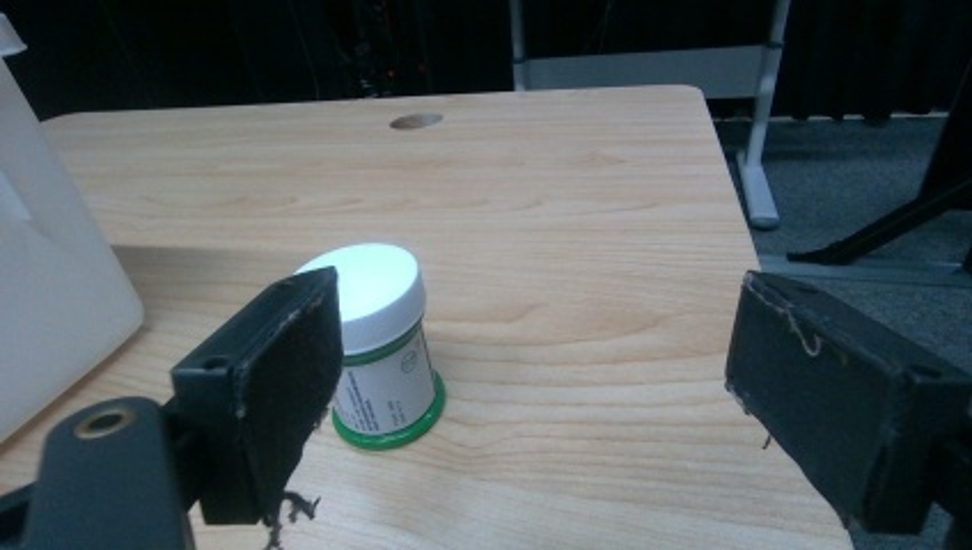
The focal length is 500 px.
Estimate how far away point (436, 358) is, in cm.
19.5
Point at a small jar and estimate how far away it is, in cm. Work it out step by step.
Pixel: (390, 395)
Endpoints: (353, 245), (399, 446)
Size in pixels = sqrt((399 - 353)**2 + (446 - 245)**2) = 206 px
Physical size ~ 6.7 cm
Depth = focal length * physical size / size in pixels = 500 * 6.7 / 206 = 16.3 cm
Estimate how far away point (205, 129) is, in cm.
51.4
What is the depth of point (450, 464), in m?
0.155
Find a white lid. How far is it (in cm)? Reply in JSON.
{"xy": [379, 278], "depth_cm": 14.6}
